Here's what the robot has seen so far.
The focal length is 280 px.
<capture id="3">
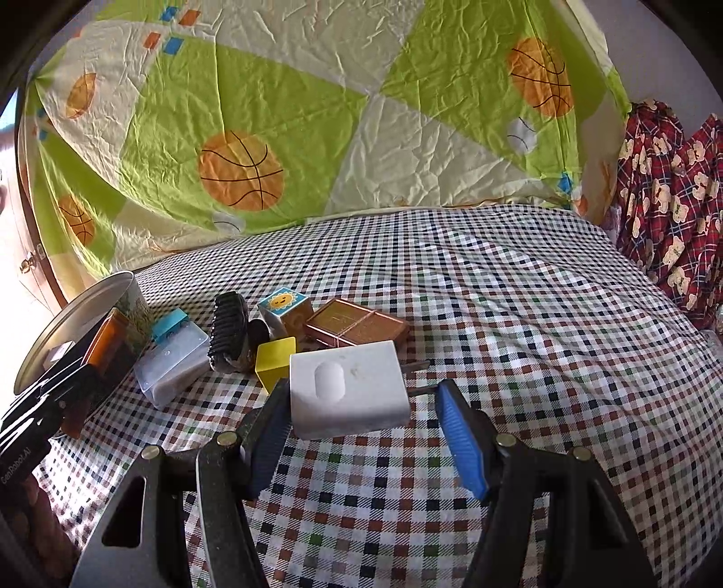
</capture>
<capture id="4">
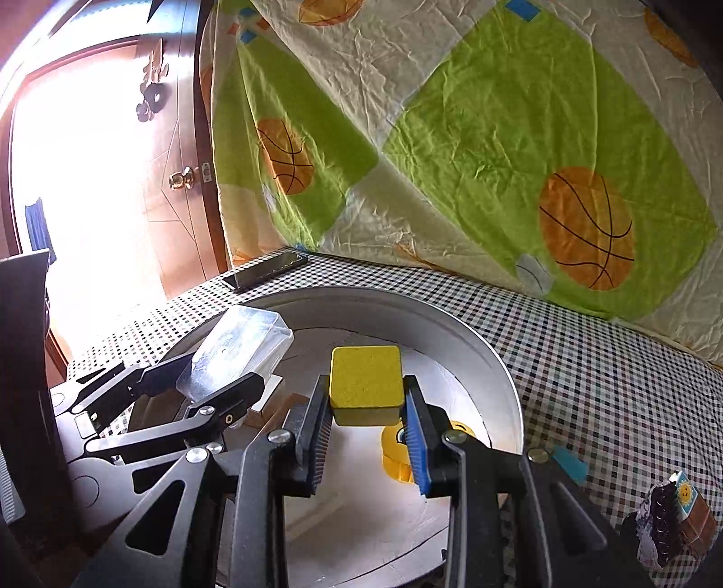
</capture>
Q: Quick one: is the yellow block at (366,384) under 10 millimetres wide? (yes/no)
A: no
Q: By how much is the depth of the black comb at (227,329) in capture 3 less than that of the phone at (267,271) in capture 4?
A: 294 millimetres
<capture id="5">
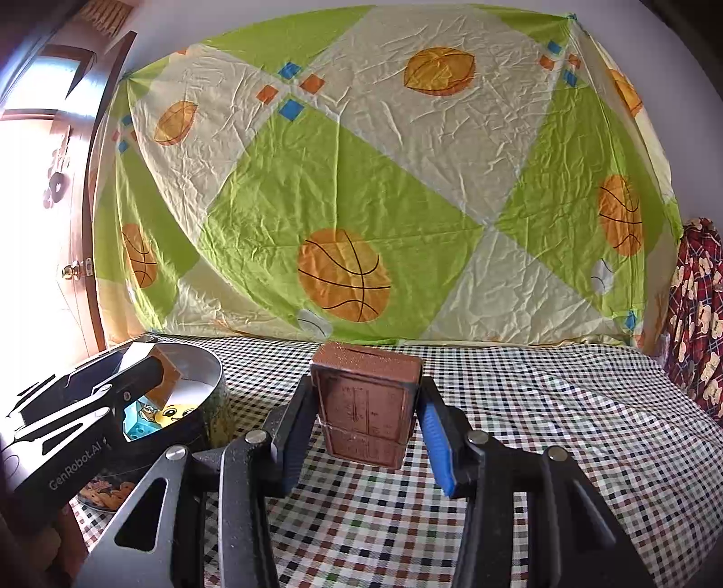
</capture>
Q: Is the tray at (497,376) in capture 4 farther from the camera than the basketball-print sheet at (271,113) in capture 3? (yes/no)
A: no
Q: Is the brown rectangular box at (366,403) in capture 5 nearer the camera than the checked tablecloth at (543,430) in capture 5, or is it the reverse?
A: the brown rectangular box
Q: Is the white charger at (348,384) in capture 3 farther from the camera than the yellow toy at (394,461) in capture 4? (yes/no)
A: no
